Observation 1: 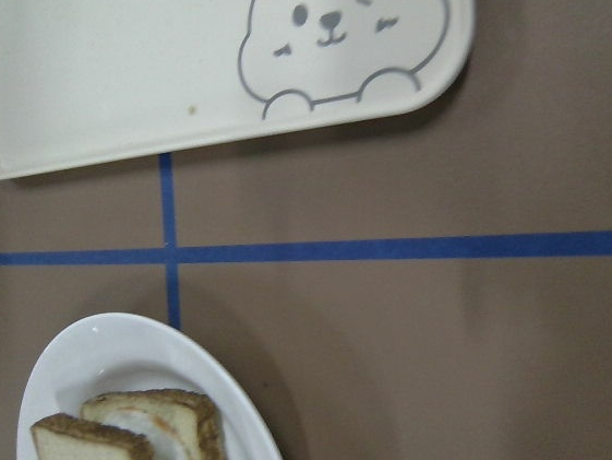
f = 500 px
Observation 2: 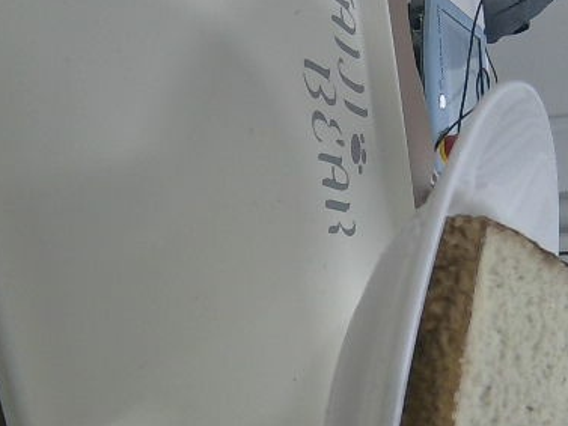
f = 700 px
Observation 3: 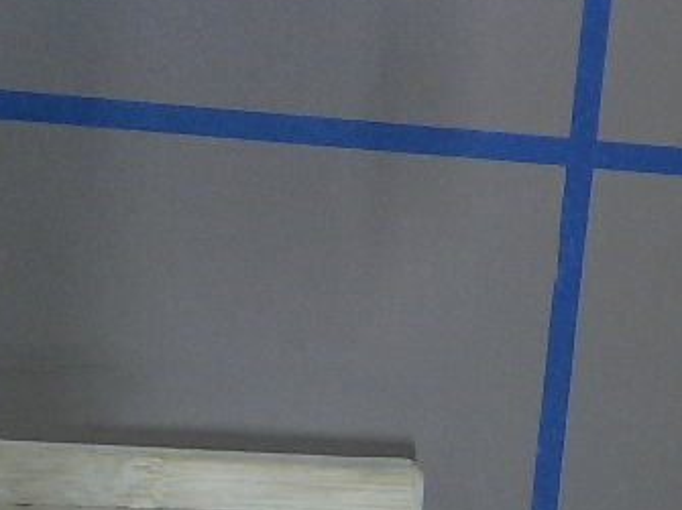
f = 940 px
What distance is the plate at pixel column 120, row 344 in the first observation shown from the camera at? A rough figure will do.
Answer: About 0.30 metres
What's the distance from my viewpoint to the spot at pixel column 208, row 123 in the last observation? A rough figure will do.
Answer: About 0.33 metres
